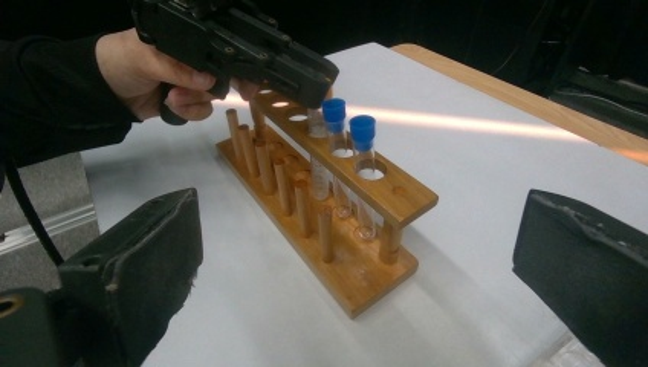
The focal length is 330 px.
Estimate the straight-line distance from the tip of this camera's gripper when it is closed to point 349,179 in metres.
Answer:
0.112

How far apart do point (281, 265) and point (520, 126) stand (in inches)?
13.55

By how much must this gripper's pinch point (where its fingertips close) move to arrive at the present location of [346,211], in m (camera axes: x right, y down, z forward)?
(0.011, 0.019, 0.179)

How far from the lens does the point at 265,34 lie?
241mm

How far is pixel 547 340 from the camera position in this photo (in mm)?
225

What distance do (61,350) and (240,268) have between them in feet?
0.764

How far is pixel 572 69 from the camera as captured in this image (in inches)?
70.17

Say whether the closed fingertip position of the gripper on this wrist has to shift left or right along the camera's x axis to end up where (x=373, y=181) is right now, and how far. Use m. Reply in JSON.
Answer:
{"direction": "right", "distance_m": 0.024}

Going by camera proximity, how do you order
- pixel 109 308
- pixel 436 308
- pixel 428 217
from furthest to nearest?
pixel 428 217 → pixel 436 308 → pixel 109 308

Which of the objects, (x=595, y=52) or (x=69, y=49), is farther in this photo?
(x=595, y=52)

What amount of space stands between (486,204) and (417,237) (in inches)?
3.31

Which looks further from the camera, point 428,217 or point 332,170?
point 428,217

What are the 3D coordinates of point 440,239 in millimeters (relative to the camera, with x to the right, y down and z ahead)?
(102, 49, 290)

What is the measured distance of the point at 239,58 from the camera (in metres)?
0.208

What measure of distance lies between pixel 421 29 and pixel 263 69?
1.540 metres

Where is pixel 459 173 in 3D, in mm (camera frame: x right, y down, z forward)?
(144, -10, 353)

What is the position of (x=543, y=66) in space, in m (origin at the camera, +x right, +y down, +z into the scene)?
(0.980, -0.519, 1.469)

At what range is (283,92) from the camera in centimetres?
22.5

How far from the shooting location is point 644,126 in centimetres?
148.0

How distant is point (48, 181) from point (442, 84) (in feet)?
4.958

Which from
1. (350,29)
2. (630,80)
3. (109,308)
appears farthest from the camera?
(630,80)

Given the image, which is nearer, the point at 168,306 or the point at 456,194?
the point at 168,306

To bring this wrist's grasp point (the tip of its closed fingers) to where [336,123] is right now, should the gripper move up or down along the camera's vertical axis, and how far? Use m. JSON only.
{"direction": "up", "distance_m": 0.047}

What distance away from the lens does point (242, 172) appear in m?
0.337

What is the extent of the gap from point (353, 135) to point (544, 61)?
165.5 centimetres

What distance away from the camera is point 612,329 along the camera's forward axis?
2.51 inches

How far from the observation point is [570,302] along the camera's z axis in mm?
72
